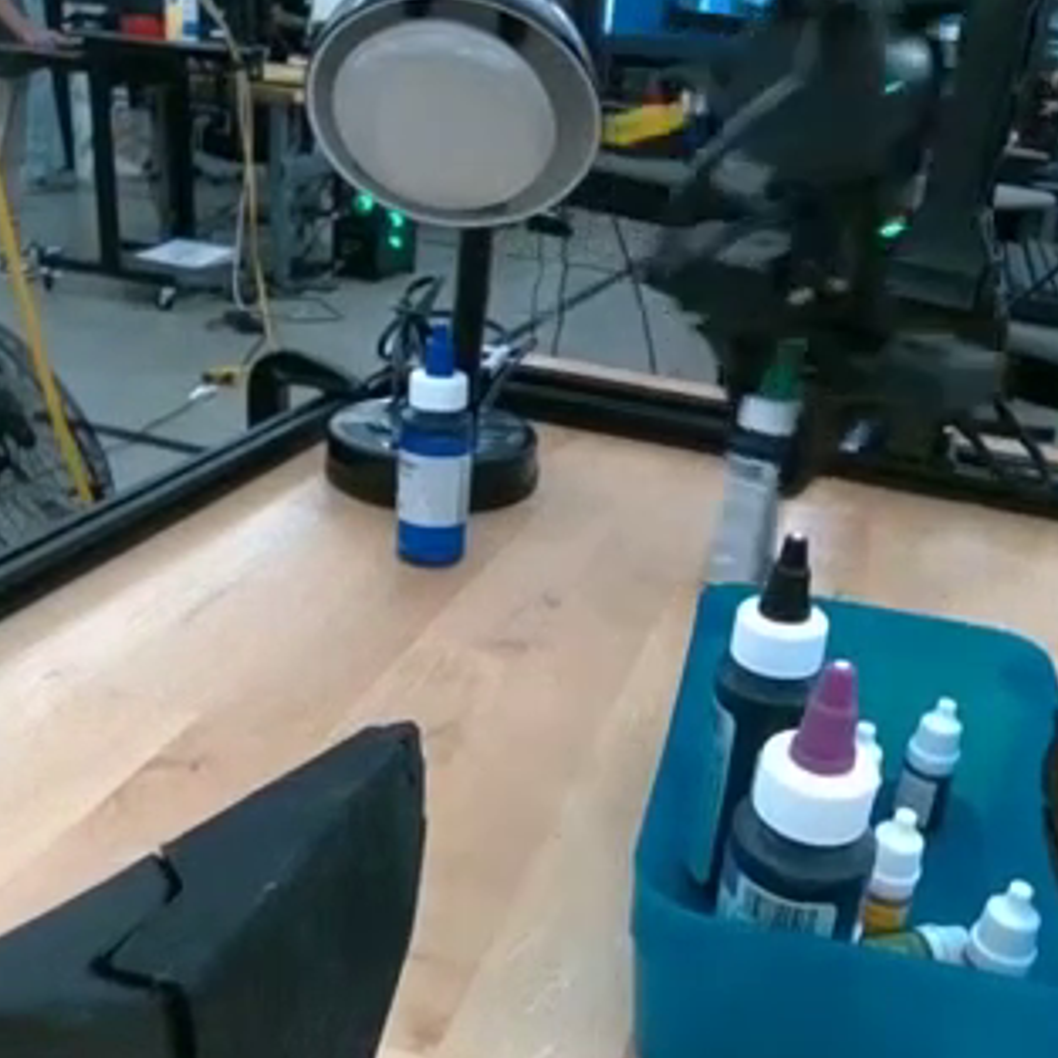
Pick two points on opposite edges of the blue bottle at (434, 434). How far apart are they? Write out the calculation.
True span ≈ 11.9 cm
Edge pixels: (434, 329), (434, 566)
Apparent span = 566 − 329 = 237 px
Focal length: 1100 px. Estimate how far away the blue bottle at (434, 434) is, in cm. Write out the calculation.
Distance from the camera = focal length × true span ÷ apparent span = 1100 × 11.9 ÷ 237 = 55.2 cm
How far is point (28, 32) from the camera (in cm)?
336.7
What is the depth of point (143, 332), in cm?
329.4
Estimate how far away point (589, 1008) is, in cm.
31.6
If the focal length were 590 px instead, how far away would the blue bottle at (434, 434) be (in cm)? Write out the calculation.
Distance from the camera = focal length × true span ÷ apparent span = 590 × 11.9 ÷ 237 = 29.6 cm
